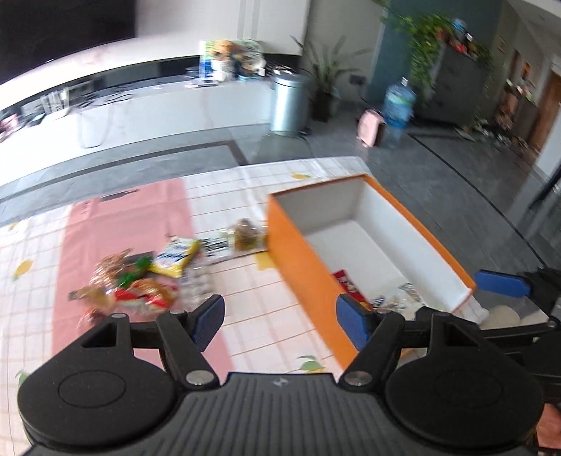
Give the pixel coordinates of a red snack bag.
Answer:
[348,283]

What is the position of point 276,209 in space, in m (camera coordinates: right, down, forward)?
(-0.006, -0.027, 0.393)

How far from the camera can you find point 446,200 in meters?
1.451

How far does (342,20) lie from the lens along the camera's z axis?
163.7 cm

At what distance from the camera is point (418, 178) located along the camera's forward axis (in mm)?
1586

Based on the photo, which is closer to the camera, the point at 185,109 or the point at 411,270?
the point at 411,270

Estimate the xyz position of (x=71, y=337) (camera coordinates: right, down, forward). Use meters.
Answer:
(-0.320, 0.164, 0.293)

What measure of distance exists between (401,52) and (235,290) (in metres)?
2.668

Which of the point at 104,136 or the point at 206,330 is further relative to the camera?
the point at 104,136

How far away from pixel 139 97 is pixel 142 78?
0.980ft

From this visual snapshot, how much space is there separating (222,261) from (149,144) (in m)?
1.394

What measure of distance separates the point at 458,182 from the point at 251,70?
169.2 cm

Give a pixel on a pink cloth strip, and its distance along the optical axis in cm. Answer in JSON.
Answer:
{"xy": [124, 225], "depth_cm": 46.8}

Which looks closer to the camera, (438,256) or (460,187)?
(438,256)

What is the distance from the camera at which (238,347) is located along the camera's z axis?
1.113 ft

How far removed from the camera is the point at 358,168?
745 millimetres

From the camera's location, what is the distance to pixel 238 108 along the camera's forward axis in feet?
5.437

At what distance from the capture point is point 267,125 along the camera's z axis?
1803 millimetres

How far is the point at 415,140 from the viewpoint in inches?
81.71
